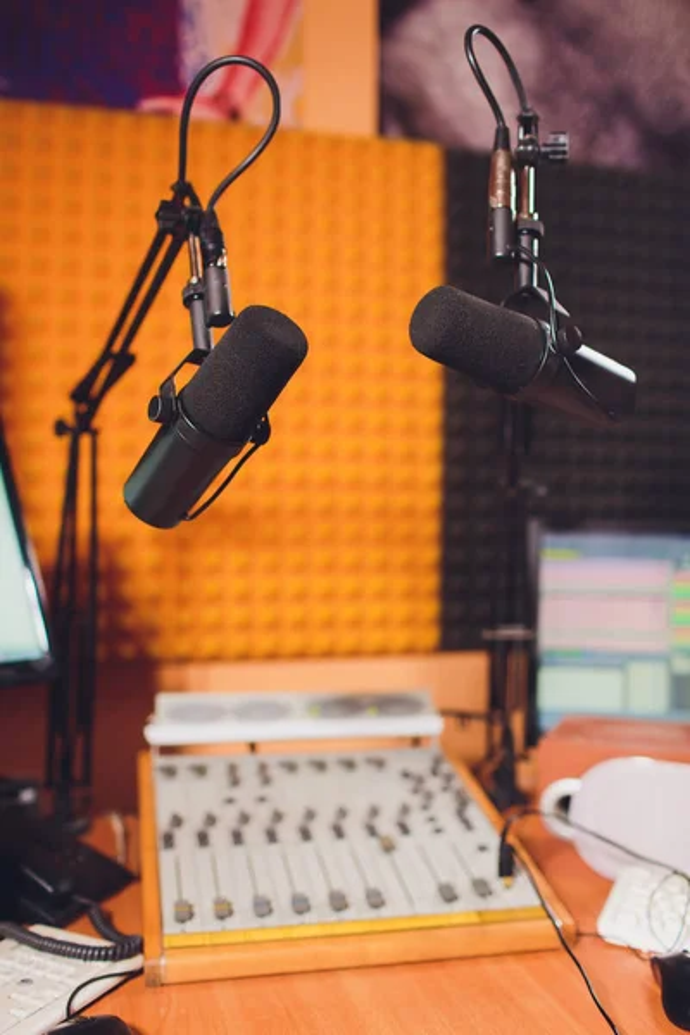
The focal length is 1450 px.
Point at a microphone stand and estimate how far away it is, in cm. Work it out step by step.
Pixel: (81, 428)
Edge pixels: (56, 816), (232, 56)
Size in the image = √((232 - 56)² + (816 - 56)²) = 780 px
True size ≈ 75.8 cm
Depth = focal length × true size / size in the image = 1450 × 75.8 / 780 = 140.9 cm
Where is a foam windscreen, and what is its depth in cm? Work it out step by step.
Pixel: (478, 338)
Edge pixels: (414, 311), (540, 364)
Size in the image = √((540 - 414)² + (364 - 311)²) = 137 px
True size ≈ 10.3 cm
Depth = focal length × true size / size in the image = 1450 × 10.3 / 137 = 109.0 cm
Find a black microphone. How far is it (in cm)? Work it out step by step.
Pixel: (216, 414)
Edge pixels: (140, 520), (285, 316)
Size in the image = √((285 - 140)² + (520 - 316)²) = 250 px
True size ≈ 18.6 cm
Depth = focal length × true size / size in the image = 1450 × 18.6 / 250 = 107.9 cm
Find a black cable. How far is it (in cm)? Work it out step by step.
Pixel: (188, 112)
Edge pixels: (207, 211), (247, 57)
Size in the image = √((247 - 207)² + (211 - 57)²) = 159 px
True size ≈ 11.9 cm
Depth = focal length × true size / size in the image = 1450 × 11.9 / 159 = 108.5 cm
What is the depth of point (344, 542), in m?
1.72
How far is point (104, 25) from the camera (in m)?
1.66
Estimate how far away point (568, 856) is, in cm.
139.0
